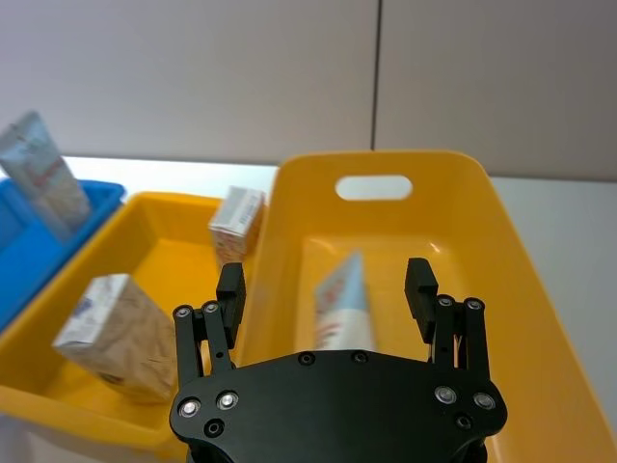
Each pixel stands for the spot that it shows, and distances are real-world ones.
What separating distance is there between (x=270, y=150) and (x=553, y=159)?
0.406 metres

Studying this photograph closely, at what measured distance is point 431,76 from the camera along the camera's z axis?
47.3cm

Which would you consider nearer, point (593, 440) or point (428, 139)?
point (593, 440)

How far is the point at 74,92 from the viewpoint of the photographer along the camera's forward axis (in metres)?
0.569

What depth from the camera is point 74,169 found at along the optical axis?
621 millimetres

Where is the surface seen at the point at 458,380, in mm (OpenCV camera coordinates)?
(44, 44, 111)

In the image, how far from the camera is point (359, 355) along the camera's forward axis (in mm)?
120

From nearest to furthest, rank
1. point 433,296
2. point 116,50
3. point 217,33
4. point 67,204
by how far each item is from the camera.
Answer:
point 433,296
point 67,204
point 217,33
point 116,50

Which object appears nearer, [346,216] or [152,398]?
[152,398]

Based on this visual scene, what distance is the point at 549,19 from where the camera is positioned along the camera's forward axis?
0.410 metres

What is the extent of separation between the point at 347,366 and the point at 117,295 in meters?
0.228

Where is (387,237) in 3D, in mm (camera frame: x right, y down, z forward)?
(93, 7, 454)

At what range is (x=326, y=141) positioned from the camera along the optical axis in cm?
56.1

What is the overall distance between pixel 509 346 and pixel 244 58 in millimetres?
445

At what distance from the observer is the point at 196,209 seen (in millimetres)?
424

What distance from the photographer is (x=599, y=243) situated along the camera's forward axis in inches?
17.31

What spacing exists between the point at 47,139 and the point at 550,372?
1.582 ft

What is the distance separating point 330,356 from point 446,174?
32.4cm

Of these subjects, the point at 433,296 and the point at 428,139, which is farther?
the point at 428,139

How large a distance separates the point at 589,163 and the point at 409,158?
0.311m

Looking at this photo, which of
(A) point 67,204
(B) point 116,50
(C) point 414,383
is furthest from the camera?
(B) point 116,50

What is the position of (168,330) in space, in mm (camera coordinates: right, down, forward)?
(-125, 87, 334)

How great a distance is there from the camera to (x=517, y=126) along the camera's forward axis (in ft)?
1.640
